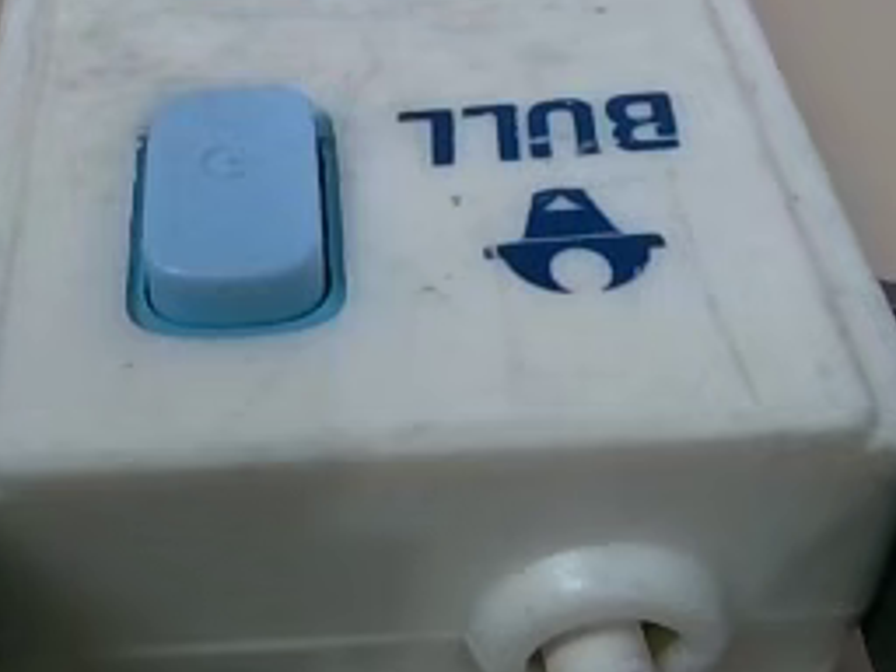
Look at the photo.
Query: Does moving the blue switch rightward, as the camera sees it, eat into the gap between it and the long white blue-socketed power strip?
A. yes
B. no
Result: A
Query: Which of the blue switch or the long white blue-socketed power strip would a right-to-left scan of the image pass over first?
A. the long white blue-socketed power strip
B. the blue switch
Result: A
